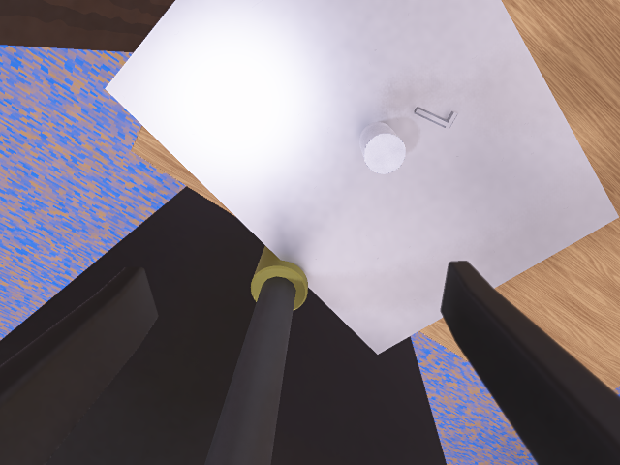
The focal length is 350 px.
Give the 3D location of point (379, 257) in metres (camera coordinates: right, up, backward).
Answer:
(0.107, -0.038, -0.528)

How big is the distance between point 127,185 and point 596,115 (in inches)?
58.82

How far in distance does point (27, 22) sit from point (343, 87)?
0.498 metres

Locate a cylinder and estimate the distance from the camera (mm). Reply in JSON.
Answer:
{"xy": [382, 148], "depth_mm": 379}

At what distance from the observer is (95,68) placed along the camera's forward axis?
1239 mm

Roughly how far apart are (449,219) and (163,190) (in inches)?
48.86

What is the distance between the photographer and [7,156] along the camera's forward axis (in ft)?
4.612

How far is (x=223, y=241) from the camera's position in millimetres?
994

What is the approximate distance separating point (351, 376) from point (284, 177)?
0.610 meters

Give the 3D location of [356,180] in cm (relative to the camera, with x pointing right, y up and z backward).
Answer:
(6.5, 7.2, -47.7)

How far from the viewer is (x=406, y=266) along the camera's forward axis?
53.3 cm

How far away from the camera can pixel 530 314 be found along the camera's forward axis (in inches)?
21.99

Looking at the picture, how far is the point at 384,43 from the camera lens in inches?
15.84

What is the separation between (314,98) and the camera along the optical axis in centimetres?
43.4

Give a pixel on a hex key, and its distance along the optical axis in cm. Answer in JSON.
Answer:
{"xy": [436, 118], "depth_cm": 42.8}

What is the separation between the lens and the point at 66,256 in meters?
1.601
